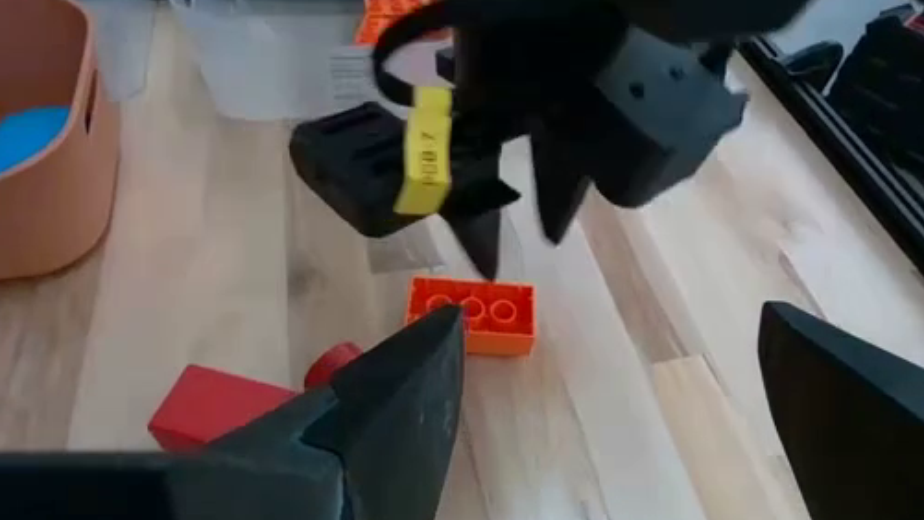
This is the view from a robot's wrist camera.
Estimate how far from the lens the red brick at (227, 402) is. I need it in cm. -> 24.3 cm
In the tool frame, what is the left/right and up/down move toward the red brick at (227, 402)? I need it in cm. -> left by 14.2 cm / down by 9.6 cm
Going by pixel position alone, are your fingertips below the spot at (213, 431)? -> no
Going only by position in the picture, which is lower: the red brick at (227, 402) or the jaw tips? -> the red brick at (227, 402)
